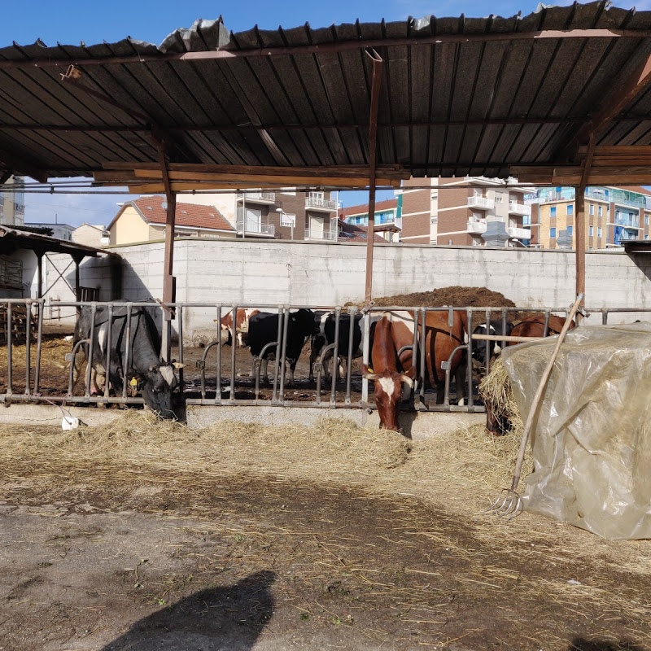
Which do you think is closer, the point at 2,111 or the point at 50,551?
the point at 50,551

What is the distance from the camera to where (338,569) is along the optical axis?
13.0 ft

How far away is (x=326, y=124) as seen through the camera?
762 centimetres

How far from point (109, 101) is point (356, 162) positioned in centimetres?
358

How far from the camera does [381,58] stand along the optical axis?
18.9 ft

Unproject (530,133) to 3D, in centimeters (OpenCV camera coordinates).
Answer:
(253, -237, 788)

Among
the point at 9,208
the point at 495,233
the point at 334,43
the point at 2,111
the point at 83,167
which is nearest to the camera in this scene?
the point at 334,43

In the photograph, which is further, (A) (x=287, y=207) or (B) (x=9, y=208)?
(B) (x=9, y=208)

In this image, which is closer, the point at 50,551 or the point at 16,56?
the point at 50,551

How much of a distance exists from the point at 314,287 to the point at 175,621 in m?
17.3

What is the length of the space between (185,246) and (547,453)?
16.5m

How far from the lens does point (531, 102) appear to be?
22.9 ft

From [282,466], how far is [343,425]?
3.58ft

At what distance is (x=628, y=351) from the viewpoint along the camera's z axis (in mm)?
4695

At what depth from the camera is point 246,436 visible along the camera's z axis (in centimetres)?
721

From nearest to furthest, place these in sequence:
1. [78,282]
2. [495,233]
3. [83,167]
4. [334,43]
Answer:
[334,43], [83,167], [78,282], [495,233]

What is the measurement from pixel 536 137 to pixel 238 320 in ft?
29.7

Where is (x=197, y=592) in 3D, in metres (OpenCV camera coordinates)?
(-0.72, 1.50, 3.58)

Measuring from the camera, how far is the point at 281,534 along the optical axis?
180 inches

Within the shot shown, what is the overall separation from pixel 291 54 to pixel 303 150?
280 centimetres

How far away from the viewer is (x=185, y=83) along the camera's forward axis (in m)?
6.66

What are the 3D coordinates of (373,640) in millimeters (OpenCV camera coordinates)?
(237, 1544, 3115)

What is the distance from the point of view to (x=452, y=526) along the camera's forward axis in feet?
15.9
